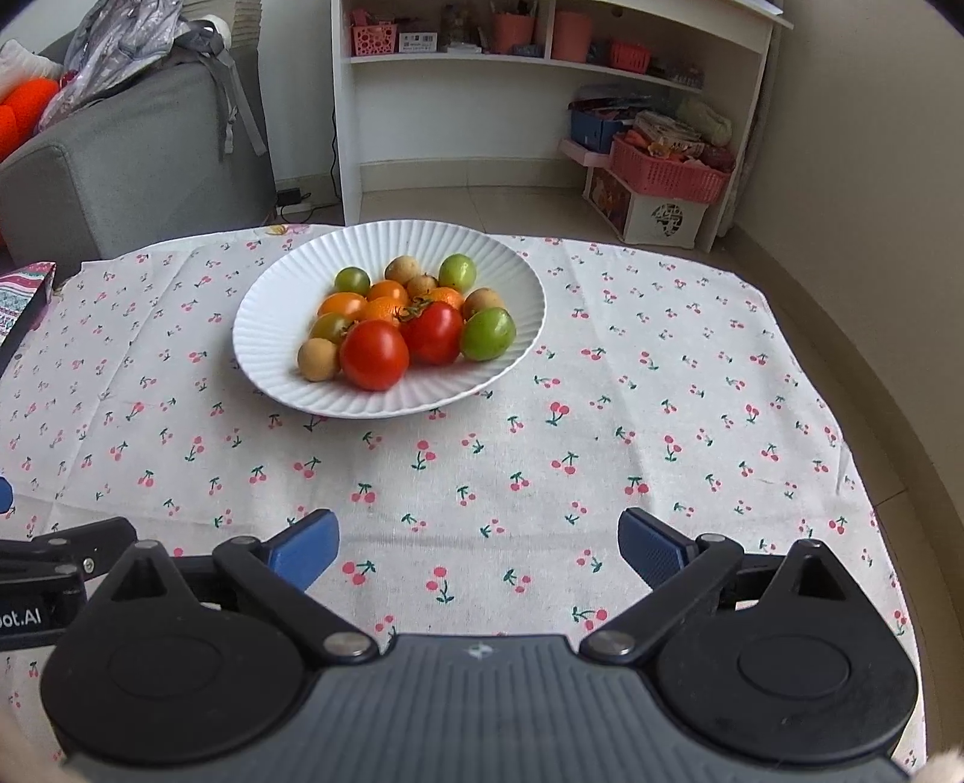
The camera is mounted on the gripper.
> Moving sideways, through which edge could the white plate seen at (276,314) leave the frame only after the longer trip: right or left?
Right.
> Should a centred tool travel towards or away from the left side of the frame to grab the white plate seen at (276,314)?
Towards.
